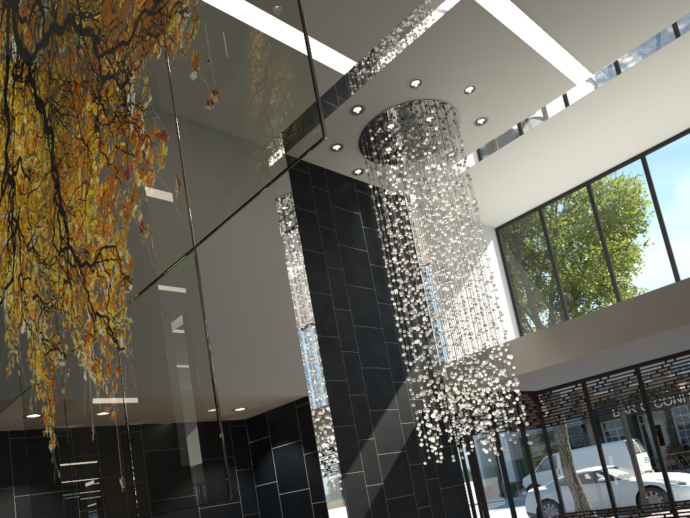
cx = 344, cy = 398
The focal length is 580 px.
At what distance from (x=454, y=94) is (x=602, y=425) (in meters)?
5.61

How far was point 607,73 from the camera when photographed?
272 inches

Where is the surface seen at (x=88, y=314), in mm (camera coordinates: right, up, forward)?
(-774, 254, 1755)

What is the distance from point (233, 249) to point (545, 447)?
6.49 meters

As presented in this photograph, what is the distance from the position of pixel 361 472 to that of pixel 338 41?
4.54 meters

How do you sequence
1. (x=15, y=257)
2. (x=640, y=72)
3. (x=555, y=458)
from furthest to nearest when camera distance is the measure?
(x=555, y=458) → (x=640, y=72) → (x=15, y=257)

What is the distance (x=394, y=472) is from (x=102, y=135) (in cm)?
604

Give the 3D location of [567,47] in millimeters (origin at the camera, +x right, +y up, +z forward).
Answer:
(2422, 3827, 6337)

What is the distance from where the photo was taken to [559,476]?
393 inches

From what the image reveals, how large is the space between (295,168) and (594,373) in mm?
5519

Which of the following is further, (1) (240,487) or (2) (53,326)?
(1) (240,487)

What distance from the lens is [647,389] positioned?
8.95 m

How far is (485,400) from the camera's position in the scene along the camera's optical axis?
21.1 feet

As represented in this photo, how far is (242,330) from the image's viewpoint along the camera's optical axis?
621cm

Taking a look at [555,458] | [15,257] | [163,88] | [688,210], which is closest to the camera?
[163,88]

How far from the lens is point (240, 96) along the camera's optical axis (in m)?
1.17

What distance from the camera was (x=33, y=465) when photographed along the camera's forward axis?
84.9 inches

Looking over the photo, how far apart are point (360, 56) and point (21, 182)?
4.78 m

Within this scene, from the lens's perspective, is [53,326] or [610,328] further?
[610,328]

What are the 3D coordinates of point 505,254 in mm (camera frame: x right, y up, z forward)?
(2938, 2643, 10666)

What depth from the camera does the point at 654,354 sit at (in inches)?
327

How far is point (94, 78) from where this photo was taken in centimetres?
170

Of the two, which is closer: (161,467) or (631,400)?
(161,467)
